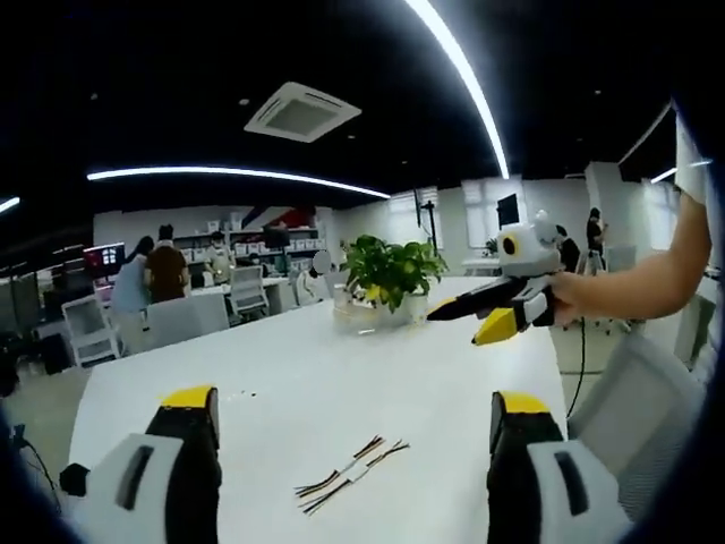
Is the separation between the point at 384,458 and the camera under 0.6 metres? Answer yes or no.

yes

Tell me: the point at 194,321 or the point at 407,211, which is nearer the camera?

the point at 194,321

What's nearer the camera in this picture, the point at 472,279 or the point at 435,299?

the point at 435,299

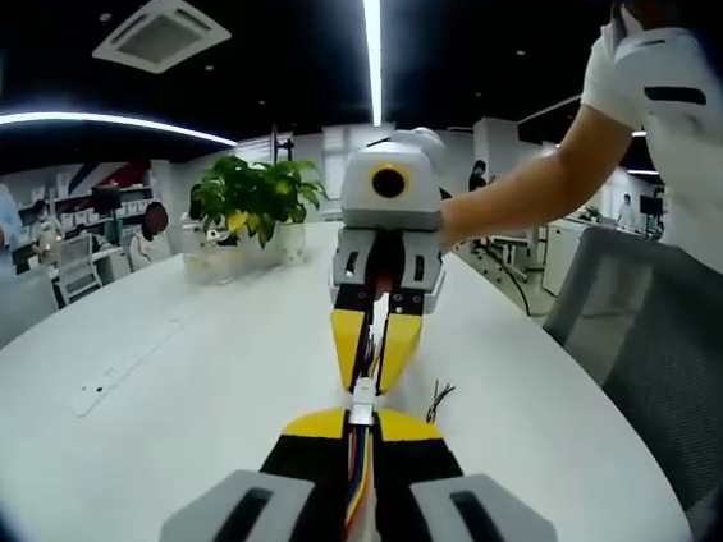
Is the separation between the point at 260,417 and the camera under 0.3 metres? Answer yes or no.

yes

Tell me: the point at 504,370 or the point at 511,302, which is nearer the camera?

the point at 504,370

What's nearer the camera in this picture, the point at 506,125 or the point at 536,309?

the point at 536,309

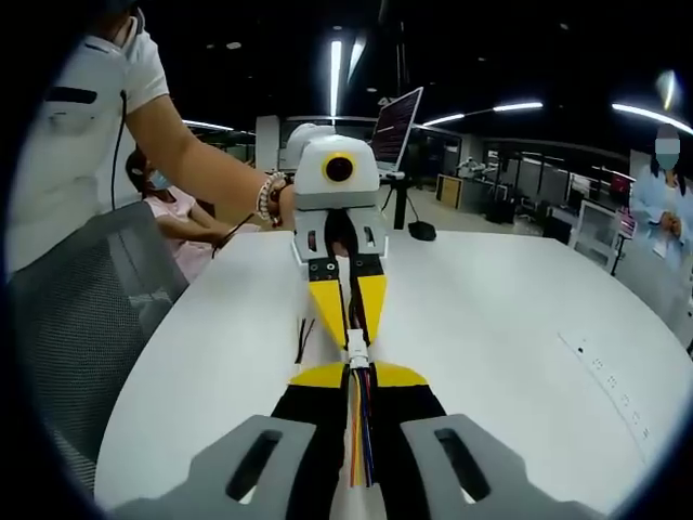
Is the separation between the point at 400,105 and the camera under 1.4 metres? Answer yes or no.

yes

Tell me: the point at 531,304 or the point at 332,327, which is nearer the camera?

the point at 332,327

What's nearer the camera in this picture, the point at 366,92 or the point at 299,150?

the point at 299,150

